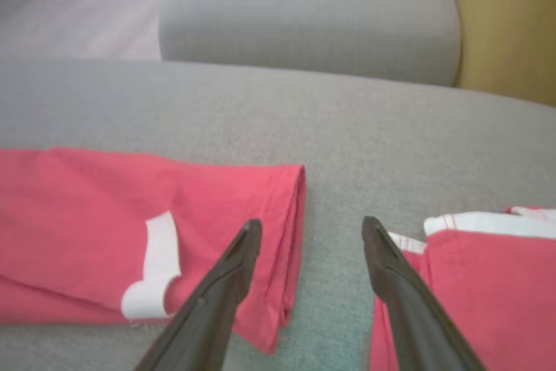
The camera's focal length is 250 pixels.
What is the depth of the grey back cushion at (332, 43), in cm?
44.6
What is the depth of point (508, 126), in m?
0.245
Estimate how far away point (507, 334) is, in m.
0.116
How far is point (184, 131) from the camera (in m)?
0.223
